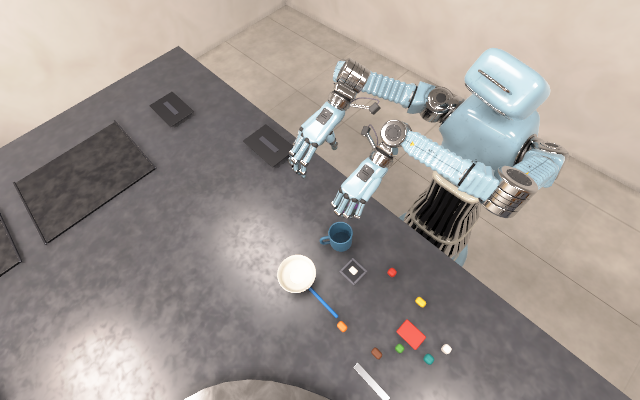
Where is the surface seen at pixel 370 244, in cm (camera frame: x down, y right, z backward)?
(16.6, 18.8, -117.1)

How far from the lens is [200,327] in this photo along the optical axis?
1073 mm

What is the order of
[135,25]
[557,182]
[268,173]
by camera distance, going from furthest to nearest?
[135,25]
[557,182]
[268,173]

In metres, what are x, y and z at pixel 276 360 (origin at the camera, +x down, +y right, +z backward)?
(0.512, -0.139, -1.004)

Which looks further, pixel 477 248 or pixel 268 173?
pixel 477 248

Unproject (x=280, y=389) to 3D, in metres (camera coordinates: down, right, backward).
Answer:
(0.556, -0.116, -0.924)

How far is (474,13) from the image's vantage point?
222.8 centimetres

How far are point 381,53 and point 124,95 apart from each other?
2.360m

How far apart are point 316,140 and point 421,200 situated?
844 mm

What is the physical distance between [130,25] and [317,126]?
2.860 meters

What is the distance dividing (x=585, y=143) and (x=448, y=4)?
1.407 meters

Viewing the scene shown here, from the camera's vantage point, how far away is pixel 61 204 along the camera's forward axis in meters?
1.361

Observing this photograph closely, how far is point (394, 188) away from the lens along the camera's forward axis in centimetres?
236.7

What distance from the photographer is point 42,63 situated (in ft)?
8.161

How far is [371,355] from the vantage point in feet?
3.245

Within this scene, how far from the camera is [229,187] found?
135.0 centimetres

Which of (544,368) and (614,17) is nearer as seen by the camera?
(544,368)

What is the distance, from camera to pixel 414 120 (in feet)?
8.798

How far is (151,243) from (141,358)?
0.415 metres

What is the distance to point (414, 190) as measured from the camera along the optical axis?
2.345m

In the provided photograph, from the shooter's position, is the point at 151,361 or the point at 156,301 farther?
the point at 156,301

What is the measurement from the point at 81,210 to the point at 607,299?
2.829m

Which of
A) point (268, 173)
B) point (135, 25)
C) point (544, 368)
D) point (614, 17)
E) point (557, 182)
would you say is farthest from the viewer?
point (135, 25)
